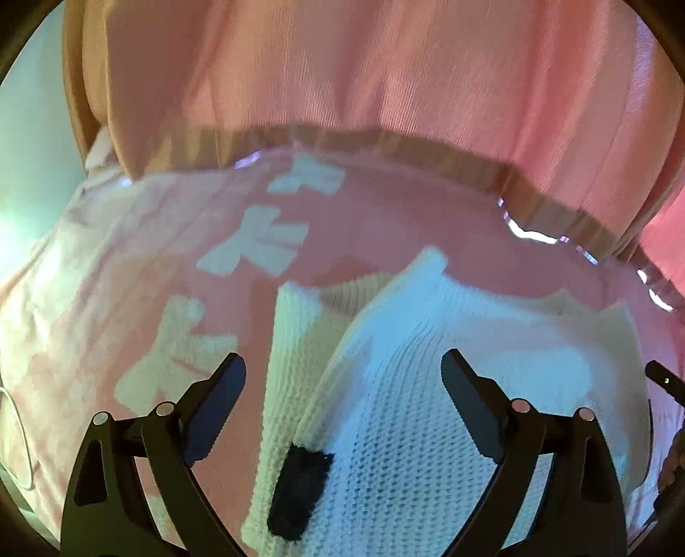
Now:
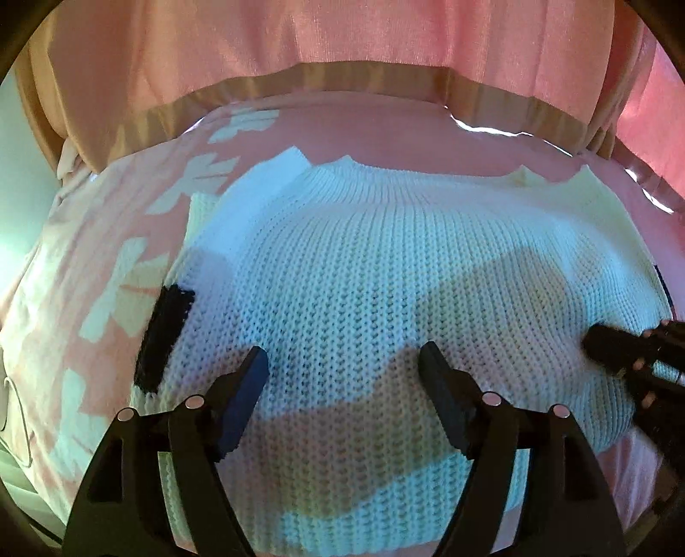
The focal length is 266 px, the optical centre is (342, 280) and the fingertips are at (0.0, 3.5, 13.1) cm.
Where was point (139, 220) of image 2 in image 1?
[189, 273]
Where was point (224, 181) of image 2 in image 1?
[294, 256]
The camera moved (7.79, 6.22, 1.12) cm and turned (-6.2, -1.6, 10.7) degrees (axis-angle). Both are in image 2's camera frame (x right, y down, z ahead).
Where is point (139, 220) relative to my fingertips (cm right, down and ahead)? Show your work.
Match in image 1: (189, 273)
Lens distortion: too large to triangulate
Depth by eye ≈ 22.4 cm
Right of the camera ≈ -22.5 cm
Down from the camera ≈ -6.7 cm
From the fingertips = (right, down, depth) − fingertips = (-22.5, -6.7, 22.4) − (0.0, 3.5, 13.1) = (-22.5, -10.2, 9.3) cm
Between the fingers? no
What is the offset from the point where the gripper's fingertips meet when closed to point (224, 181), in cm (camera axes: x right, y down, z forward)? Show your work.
Match in image 1: (294, 256)
Lens distortion: too large to triangulate
Depth by eye ≈ 24.7 cm
Right of the camera ≈ -12.5 cm
Down from the camera ≈ -10.6 cm
From the fingertips = (right, down, depth) − fingertips = (-12.5, -10.6, 24.7) − (0.0, 3.5, 13.1) = (-12.5, -14.1, 11.6) cm
Between the fingers? no
